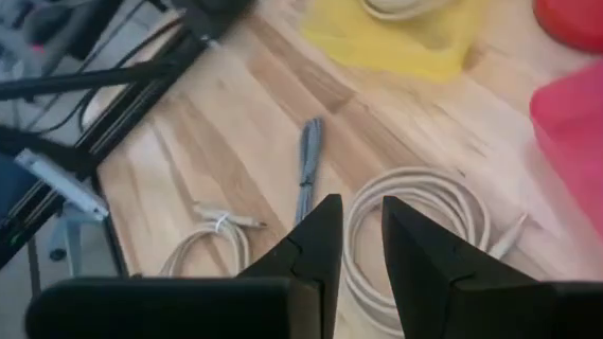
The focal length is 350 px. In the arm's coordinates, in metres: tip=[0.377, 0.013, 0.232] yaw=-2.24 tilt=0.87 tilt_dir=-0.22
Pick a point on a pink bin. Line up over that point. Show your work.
Pink bin: pixel (599, 110)
Spot straight below the gripper: (467, 265)
Gap right in the image: about 0.130 m
Gap up in the image: about 0.126 m
Image right, in the arm's axes = (cos(yaw), sin(yaw)) = (cos(-2.24), sin(-2.24)) = (-0.620, -0.784)
Image up, in the arm's axes = (-sin(yaw), cos(yaw)) = (0.784, -0.620)
Move = gap right * image right + gap up * image up = 0.130 * (-0.620, -0.784) + 0.126 * (0.784, -0.620) = (0.018, -0.180) m
Goal = tip + move = (0.377, 0.013) + (0.018, -0.180) = (0.395, -0.167) m
Length of the move = sqrt(0.018^2 + (-0.180)^2) = 0.181 m
Lined up before the move (within 0.02 m)? 0.181 >= 0.02, so no
